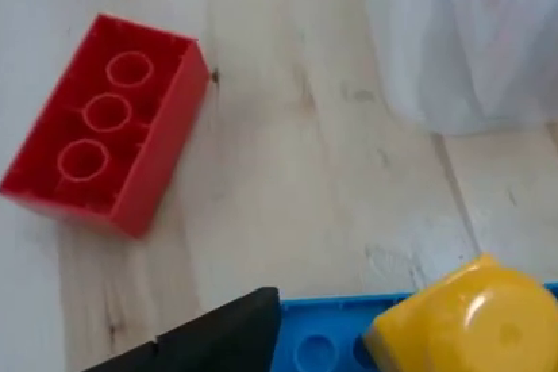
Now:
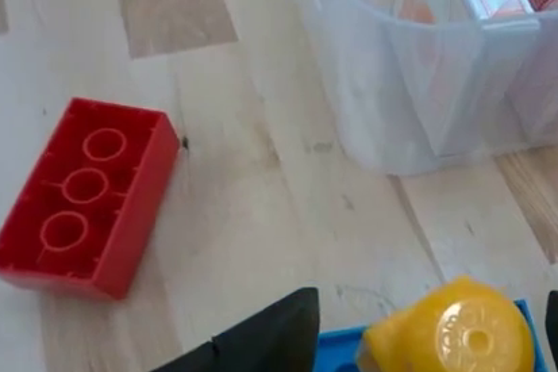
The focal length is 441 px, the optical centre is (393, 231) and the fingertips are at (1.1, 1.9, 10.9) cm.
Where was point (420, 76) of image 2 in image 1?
[479, 23]
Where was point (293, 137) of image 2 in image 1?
[332, 81]
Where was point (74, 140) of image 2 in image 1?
[98, 61]
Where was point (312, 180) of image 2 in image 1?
[348, 130]
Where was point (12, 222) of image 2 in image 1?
[30, 146]
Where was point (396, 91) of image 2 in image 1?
[448, 39]
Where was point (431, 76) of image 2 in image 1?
[492, 24]
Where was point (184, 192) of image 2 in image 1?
[211, 130]
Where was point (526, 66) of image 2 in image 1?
out of view
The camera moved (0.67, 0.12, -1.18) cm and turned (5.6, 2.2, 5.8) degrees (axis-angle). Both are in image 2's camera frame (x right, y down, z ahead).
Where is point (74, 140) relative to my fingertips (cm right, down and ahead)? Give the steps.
Match in image 1: (98, 61)
Lens distortion: small
Without the rotation = (98, 61) rotated by (-5.6, -2.2, -5.8) degrees = (68, 136)
Disparity in x = 68 - 74 = -6 px, too small to triangulate
Depth ≈ 14.9 cm
Right of the camera = (x - centre x) * depth / focal length = (74 - 393) * 14.9 / 441 = -10.8 cm
Down from the camera = (y - centre y) * depth / focal length = (140 - 231) * 14.9 / 441 = -3.1 cm
Offset = (right, down, depth) - fingertips = (-10.8, -3.1, 14.9) - (1.1, 1.9, 10.9) = (-11.9, -5.0, 4.0) cm
Between the fingers? no
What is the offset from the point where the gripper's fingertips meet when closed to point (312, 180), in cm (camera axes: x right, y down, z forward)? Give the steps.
Match in image 1: (348, 130)
Lens distortion: small
Without the rotation = (348, 130) rotated by (-5.6, -2.2, -5.8) degrees = (324, 180)
Disparity in x = 324 - 312 = 12 px
Pixels from centre = 324 - 393 = -69 px
Depth = (focal length * move right - pixels from centre * move ahead) / disparity = (441 * 0.67 - (-69) * (-1.18)) / 12 = (295.47 - 81.42) / 12 = 214.05 / 12 = 17.8 cm
Right of the camera = (x - centre x) * depth / focal length = (312 - 393) * 17.8 / 441 = -3.3 cm
Down from the camera = (y - centre y) * depth / focal length = (180 - 231) * 17.8 / 441 = -2.1 cm
Offset = (right, down, depth) - fingertips = (-3.3, -2.1, 17.8) - (1.1, 1.9, 10.9) = (-4.4, -4.0, 6.9) cm
Between the fingers? no
